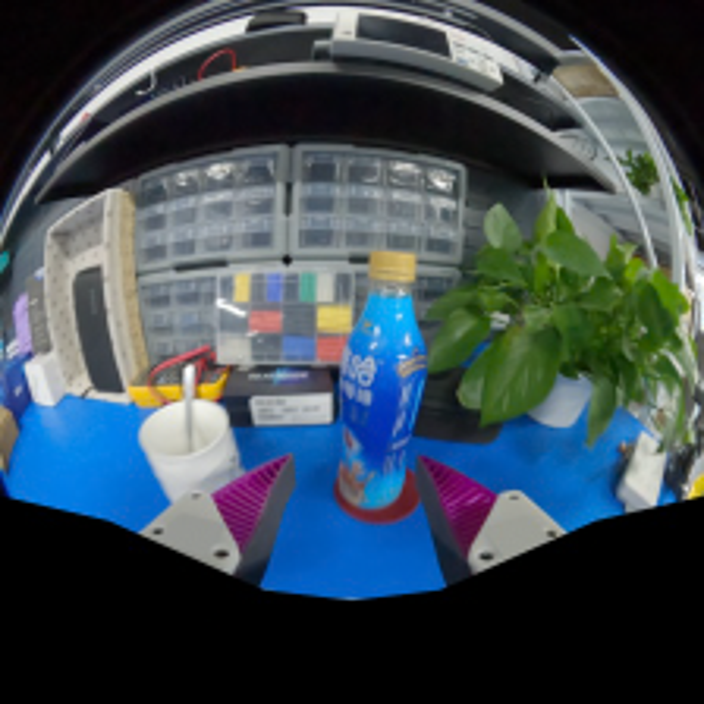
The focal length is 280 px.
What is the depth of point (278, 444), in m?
0.304
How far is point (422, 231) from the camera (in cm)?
39.2
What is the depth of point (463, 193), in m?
0.370
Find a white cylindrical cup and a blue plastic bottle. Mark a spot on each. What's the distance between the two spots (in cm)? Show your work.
White cylindrical cup: pixel (215, 463), depth: about 17.2 cm
Blue plastic bottle: pixel (385, 366), depth: about 16.7 cm
Offset in the image plane: about 14.3 cm
Depth offset = 17.2 - 16.7 = 0.5 cm
Straight-line distance = sqrt(offset in the image plane^2 + depth offset^2) = sqrt(14.3^2 + 0.5^2) = 14.3 cm
